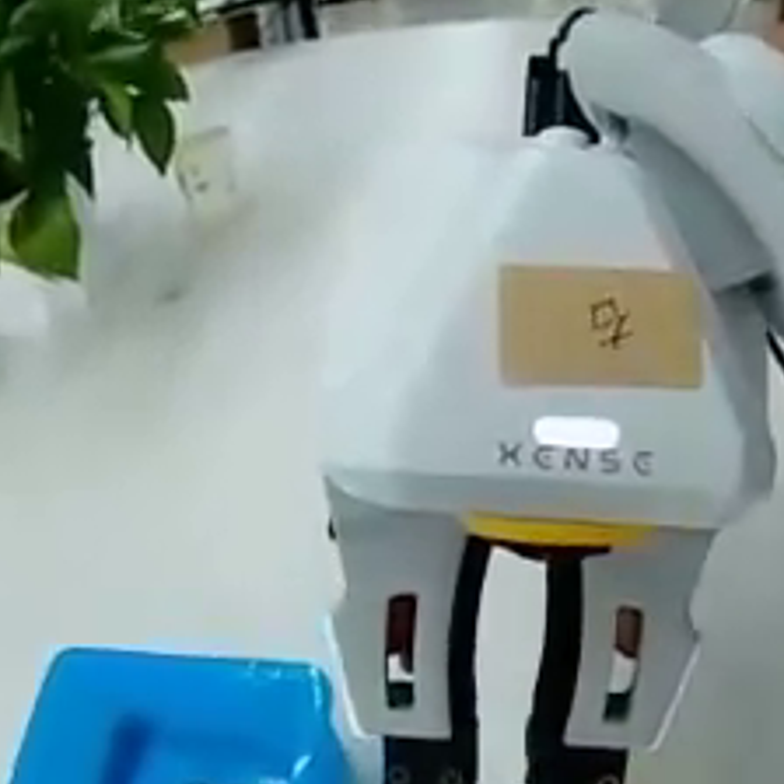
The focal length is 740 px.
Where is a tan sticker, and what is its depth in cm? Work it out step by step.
Pixel: (579, 327)
Edges: (502, 327), (701, 327)
Size in pixels = 701 − 502 = 199 px
Real size ≈ 2.5 cm
Depth = focal length × real size / size in pixels = 740 × 2.5 / 199 = 9.3 cm
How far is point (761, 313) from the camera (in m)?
0.107
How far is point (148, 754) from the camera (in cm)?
27.8
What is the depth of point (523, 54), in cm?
111.1
